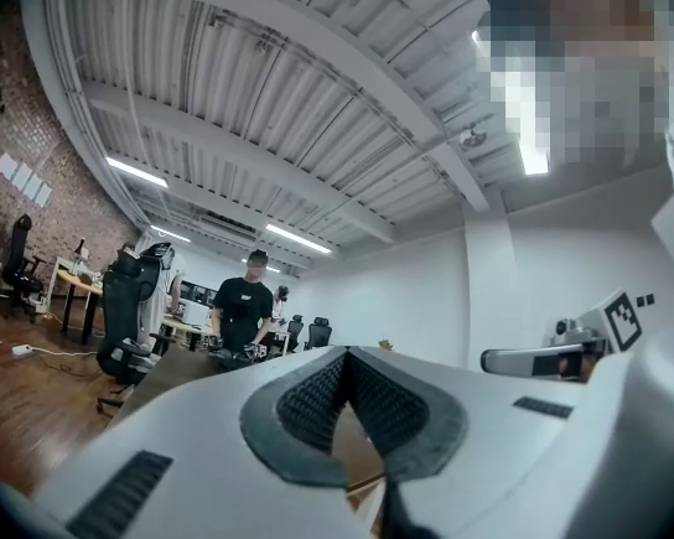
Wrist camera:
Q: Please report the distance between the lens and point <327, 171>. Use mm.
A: Depth: 2250 millimeters.
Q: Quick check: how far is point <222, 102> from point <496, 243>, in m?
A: My estimate is 3.374 meters.
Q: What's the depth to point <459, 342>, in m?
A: 1.978 meters from the camera.
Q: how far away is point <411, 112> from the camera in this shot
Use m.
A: Depth: 1.031 meters.
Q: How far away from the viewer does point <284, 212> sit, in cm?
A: It's 340.3 centimeters away.
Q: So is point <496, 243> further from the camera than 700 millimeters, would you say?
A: yes
